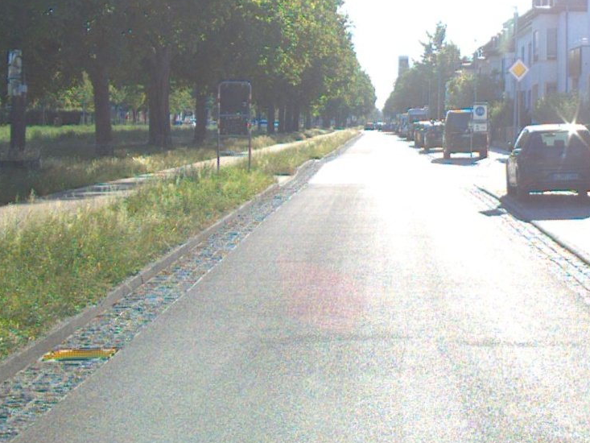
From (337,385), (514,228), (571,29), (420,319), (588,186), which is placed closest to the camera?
(337,385)

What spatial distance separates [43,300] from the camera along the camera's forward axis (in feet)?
34.1

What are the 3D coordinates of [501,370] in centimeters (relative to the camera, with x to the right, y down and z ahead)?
(135, 92, 848)

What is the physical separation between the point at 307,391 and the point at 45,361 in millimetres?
2266

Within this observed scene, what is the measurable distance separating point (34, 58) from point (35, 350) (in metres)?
28.2

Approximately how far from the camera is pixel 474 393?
765 centimetres

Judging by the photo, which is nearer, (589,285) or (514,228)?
(589,285)

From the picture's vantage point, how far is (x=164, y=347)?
961 centimetres

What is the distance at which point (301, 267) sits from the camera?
46.6ft

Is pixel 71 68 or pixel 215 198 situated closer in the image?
pixel 215 198

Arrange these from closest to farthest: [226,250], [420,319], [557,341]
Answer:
[557,341] → [420,319] → [226,250]

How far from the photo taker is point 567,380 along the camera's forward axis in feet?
26.6

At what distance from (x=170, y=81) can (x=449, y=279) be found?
4683 cm

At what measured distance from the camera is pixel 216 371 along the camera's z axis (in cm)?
858

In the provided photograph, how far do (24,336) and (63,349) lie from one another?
382mm

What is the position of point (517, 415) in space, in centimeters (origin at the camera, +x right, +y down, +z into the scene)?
(121, 100, 709)

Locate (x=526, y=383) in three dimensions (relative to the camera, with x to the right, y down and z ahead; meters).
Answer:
(1.41, 0.95, 7.96)

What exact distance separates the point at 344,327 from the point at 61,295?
2378 millimetres

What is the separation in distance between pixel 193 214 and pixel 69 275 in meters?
6.74

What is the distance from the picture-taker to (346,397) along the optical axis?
7.70 m

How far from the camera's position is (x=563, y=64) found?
70.2 m

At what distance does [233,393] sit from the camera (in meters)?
7.71

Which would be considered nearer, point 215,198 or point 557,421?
point 557,421
